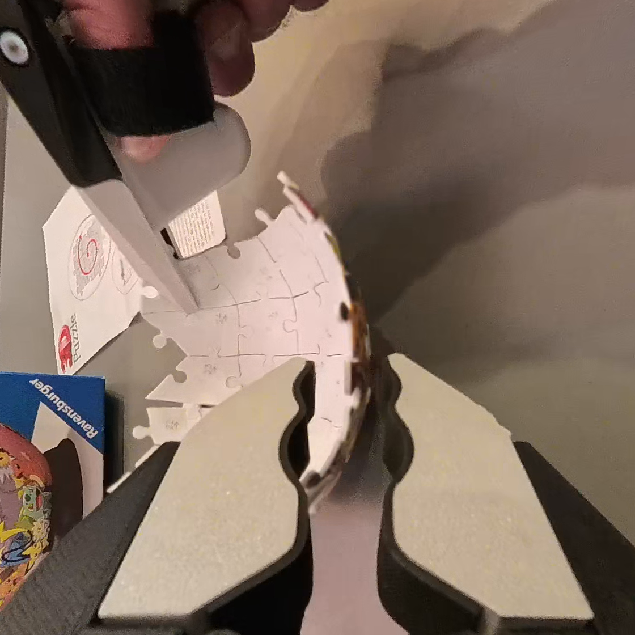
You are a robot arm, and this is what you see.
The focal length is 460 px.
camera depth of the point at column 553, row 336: 137 mm
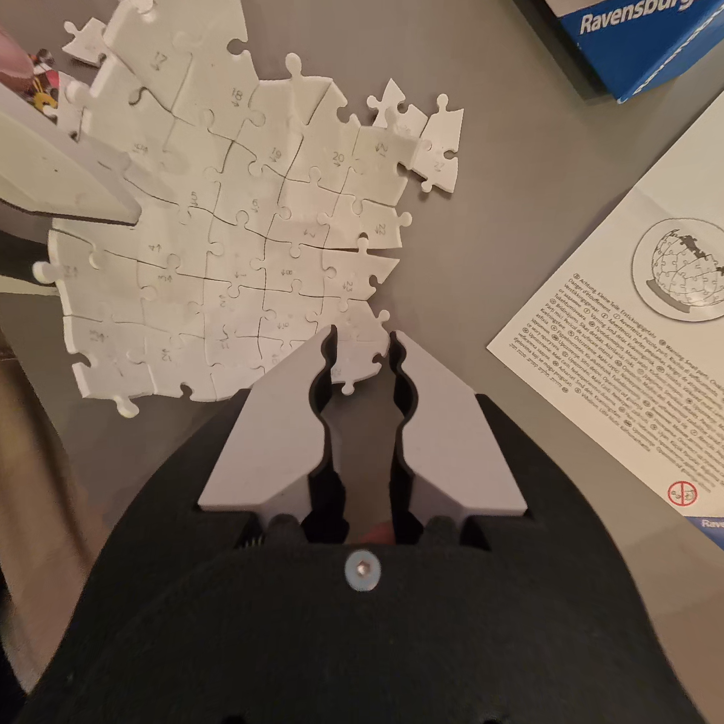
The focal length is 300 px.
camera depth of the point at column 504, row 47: 152 mm
